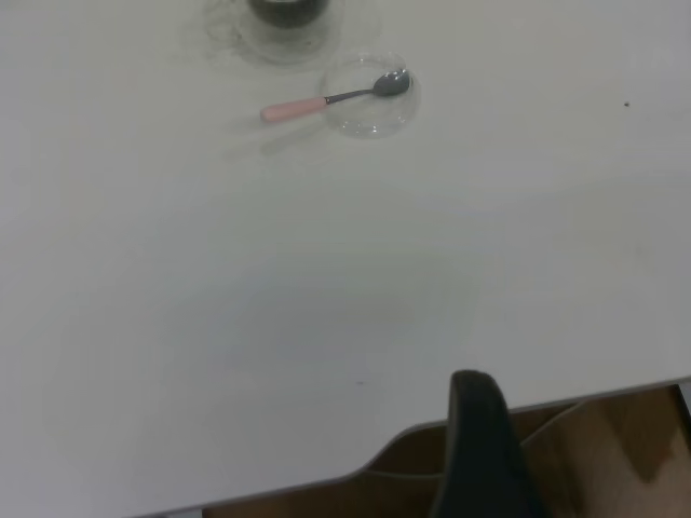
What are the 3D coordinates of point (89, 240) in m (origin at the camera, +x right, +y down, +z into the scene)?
(-0.204, -0.021, 0.516)

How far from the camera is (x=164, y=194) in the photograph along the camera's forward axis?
1.750 ft

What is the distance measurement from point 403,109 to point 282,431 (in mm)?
288

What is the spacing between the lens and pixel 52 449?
45.0 cm

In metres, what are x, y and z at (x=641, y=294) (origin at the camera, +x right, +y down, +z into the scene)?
(0.215, 0.020, 0.497)

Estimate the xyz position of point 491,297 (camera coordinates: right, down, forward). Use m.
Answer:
(0.104, 0.023, 0.496)

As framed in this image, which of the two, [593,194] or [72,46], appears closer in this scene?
[593,194]

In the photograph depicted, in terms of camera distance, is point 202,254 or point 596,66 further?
point 596,66

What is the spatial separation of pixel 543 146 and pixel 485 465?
49.8 cm

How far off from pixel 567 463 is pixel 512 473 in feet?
4.01

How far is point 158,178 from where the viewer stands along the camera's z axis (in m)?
0.54

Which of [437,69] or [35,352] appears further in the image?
[437,69]

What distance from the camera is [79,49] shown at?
597 millimetres

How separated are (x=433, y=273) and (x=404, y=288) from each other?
2.6 cm

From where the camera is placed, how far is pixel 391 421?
458 millimetres

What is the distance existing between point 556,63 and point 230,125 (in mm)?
290

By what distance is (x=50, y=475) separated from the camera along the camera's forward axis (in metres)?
0.44

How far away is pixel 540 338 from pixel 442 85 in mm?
238

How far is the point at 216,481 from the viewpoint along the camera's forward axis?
0.44m

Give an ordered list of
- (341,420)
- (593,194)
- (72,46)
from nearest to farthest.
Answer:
(341,420), (593,194), (72,46)

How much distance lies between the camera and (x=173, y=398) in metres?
0.46

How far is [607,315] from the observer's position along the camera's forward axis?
49.0cm

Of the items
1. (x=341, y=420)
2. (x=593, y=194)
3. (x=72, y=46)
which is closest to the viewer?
(x=341, y=420)
